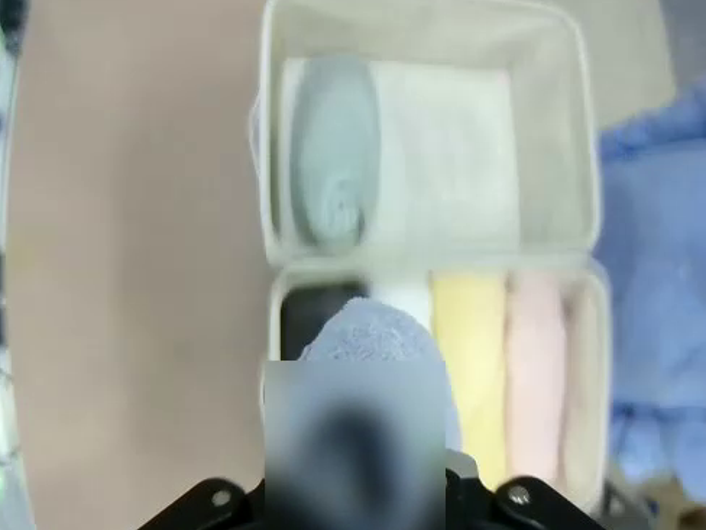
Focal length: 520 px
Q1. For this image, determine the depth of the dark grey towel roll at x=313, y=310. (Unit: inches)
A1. approximately 17.0 in

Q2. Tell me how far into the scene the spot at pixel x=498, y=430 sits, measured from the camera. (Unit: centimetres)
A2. approximately 46.2 cm

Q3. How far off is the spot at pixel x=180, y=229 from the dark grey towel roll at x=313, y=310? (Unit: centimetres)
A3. approximately 17.6 cm

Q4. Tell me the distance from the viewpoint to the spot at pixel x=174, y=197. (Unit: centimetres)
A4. approximately 50.7 cm

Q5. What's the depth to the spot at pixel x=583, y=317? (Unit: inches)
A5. approximately 17.2 in

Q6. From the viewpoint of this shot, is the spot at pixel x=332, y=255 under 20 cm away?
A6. no

